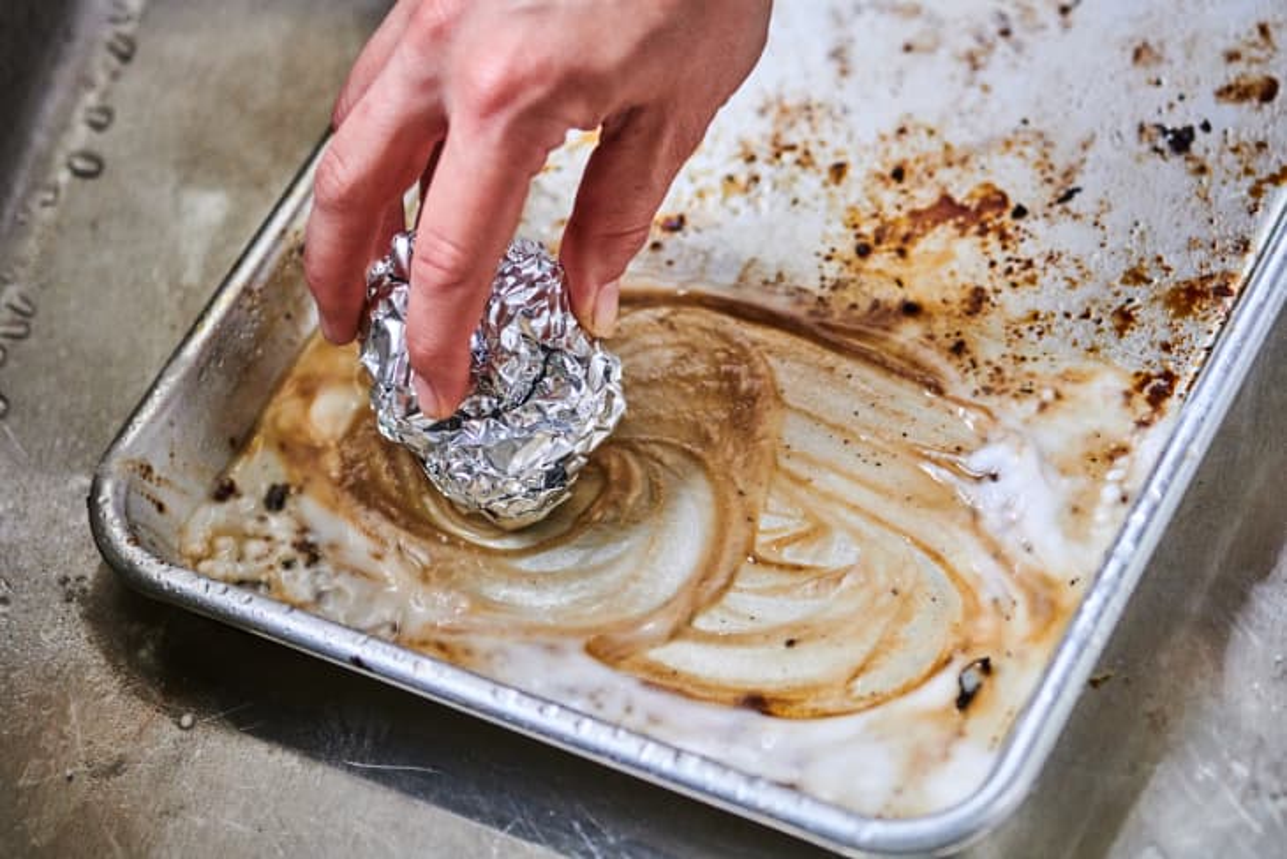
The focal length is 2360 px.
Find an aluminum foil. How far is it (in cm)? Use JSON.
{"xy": [510, 388], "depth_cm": 59.3}
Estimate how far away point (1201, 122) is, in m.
0.659
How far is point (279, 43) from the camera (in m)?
0.752
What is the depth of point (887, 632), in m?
0.589
